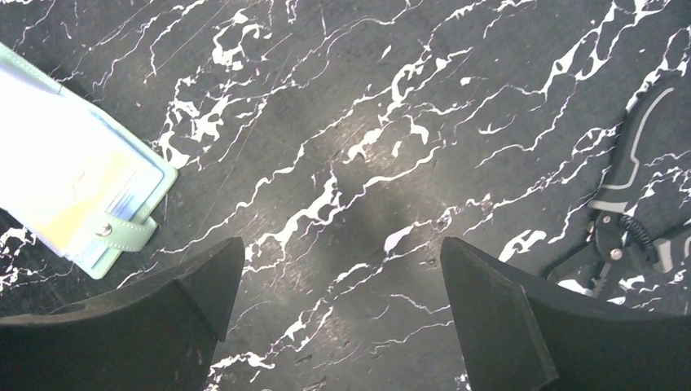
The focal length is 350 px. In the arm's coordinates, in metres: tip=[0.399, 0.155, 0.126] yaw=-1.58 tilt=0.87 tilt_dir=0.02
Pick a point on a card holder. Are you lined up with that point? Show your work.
Card holder: pixel (123, 235)
Spot straight below the gripper: (346, 224)
Gap right in the image ~ -0.151 m
Gap up in the image ~ -0.005 m
Image right, in the arm's axes = (cos(yaw), sin(yaw)) = (cos(-1.58), sin(-1.58)) = (-0.009, -1.000)
Image up, in the arm's axes = (-sin(yaw), cos(yaw)) = (1.000, -0.009)
Move = gap right * image right + gap up * image up = -0.151 * (-0.009, -1.000) + (-0.005) * (1.000, -0.009) = (-0.004, 0.151) m
Target = tip + move = (0.399, 0.155) + (-0.004, 0.151) = (0.395, 0.306) m
Length of the move = sqrt((-0.004)**2 + 0.151**2) = 0.151 m
Lined up (within 0.02 m)? 0.151 >= 0.02, so no
